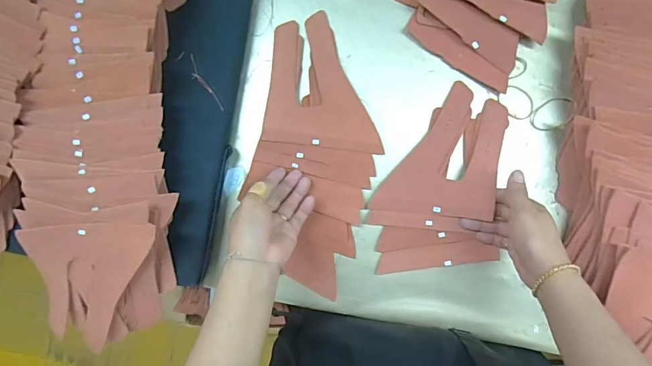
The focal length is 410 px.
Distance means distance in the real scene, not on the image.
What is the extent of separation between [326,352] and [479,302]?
208 millimetres

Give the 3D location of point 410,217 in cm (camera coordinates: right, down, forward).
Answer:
(10.7, 4.3, 52.0)

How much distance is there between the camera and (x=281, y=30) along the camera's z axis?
0.515 meters

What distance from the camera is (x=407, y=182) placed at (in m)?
0.520

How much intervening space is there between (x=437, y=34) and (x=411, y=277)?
0.304 m

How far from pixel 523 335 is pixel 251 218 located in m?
0.367

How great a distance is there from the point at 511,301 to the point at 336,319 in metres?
0.219

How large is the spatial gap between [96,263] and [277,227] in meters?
0.214

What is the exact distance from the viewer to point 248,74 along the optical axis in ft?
1.734

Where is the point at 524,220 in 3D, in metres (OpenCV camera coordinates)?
(0.203, 0.038, 0.420)

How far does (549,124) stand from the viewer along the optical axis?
0.511 m

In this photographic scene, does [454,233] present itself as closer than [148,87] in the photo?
No

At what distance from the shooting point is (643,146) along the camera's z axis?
446 mm

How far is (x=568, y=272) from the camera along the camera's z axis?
0.385 m

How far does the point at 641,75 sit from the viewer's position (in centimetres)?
44.9

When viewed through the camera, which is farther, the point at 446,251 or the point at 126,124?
the point at 446,251

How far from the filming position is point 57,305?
1.618 ft

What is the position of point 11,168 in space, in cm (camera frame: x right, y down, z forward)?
(-36.1, -1.7, 47.2)

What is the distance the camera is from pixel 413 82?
52.0 cm

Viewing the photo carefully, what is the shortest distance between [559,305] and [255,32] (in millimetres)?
456
